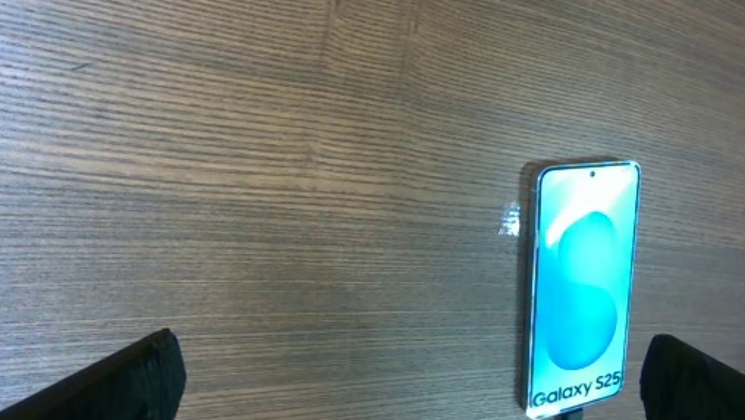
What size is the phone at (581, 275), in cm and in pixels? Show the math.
True span: about 14.5 cm
Edge pixels: (575, 408), (587, 163)
Span in pixels = sqrt((587 - 575)^2 + (408 - 163)^2) = 245 px
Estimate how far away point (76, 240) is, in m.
0.175
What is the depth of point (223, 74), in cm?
18.6
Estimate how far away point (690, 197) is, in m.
0.303
